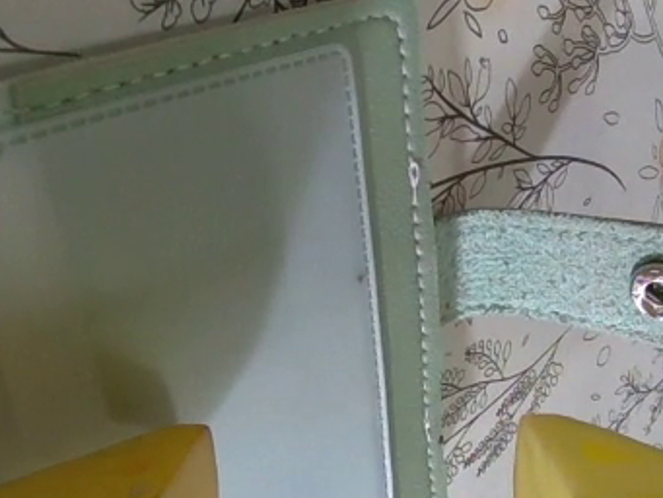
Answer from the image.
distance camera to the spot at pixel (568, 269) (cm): 12.7
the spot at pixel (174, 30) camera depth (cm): 9.1
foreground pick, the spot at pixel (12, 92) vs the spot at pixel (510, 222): spot at pixel (12, 92)
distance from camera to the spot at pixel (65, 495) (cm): 7.7
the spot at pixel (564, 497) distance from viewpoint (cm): 7.4
